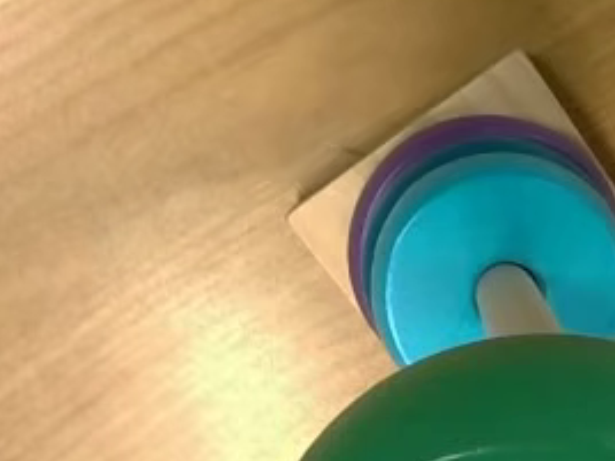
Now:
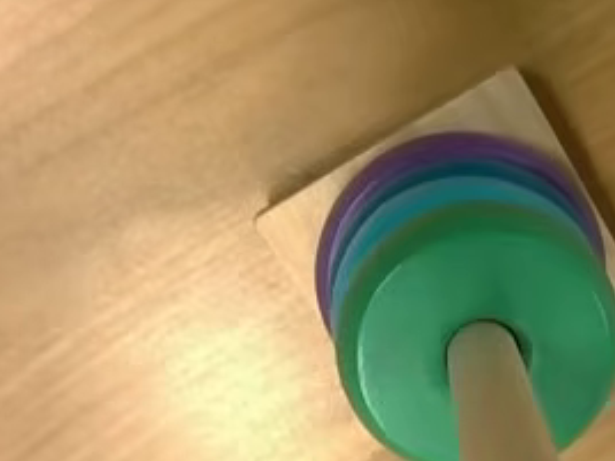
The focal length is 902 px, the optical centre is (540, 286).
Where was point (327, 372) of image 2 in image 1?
[358, 341]
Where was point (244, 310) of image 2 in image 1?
[281, 279]
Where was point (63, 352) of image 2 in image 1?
[106, 318]
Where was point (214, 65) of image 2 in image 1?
[257, 42]
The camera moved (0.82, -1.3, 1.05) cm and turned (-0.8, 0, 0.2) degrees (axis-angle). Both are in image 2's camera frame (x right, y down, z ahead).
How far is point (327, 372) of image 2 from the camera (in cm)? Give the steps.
In image 1: (358, 341)
Lens distortion: small
Corrected for the turn = (358, 341) rotated by (0.8, 0, -0.2) degrees = (358, 329)
Parallax in y = 329 - 372 = -43 px
Pixels from centre = 329 - 286 = 43 px
Depth = (focal length * move down - pixels from centre * move ahead) / parallax = (902 * (-1.3) - 43 * 1.05) / (-43) = (-1172.6 - 45.15) / (-43) = -1217.75 / (-43) = 28.3 cm
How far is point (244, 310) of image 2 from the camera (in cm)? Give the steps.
In image 1: (281, 279)
Lens distortion: small
Corrected for the turn = (281, 279) rotated by (0.8, 0, -0.2) degrees = (281, 267)
Parallax in y = 267 - 310 = -43 px
Pixels from centre = 267 - 286 = -19 px
Depth = (focal length * move down - pixels from centre * move ahead) / parallax = (902 * (-1.3) - (-19) * 1.05) / (-43) = (-1172.6 - (-19.95)) / (-43) = -1152.65 / (-43) = 26.8 cm
